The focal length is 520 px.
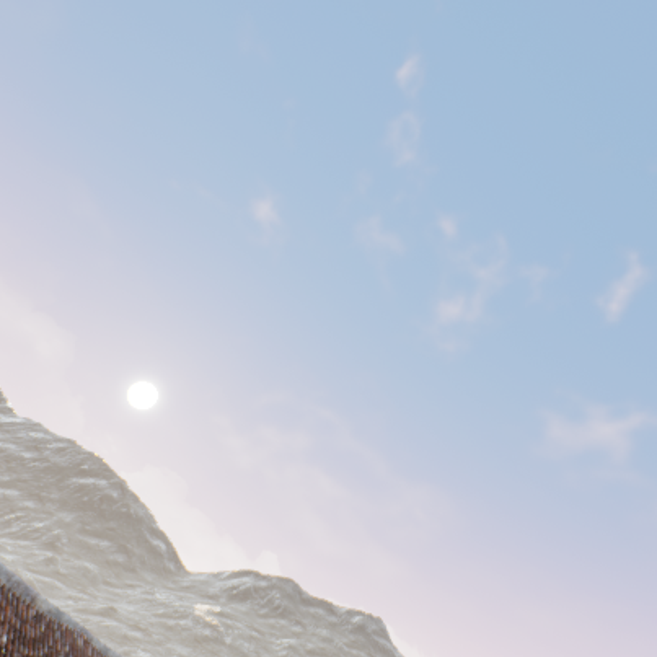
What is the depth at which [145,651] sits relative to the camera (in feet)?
197

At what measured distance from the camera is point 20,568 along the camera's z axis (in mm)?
70698

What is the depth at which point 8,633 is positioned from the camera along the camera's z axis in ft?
29.3

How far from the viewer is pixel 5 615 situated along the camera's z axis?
8971 mm

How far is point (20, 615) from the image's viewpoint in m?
9.50

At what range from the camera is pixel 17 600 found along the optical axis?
9.52 m

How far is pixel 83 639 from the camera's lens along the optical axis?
1183cm

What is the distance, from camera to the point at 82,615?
62.9 m

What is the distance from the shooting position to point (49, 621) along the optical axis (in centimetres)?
1052
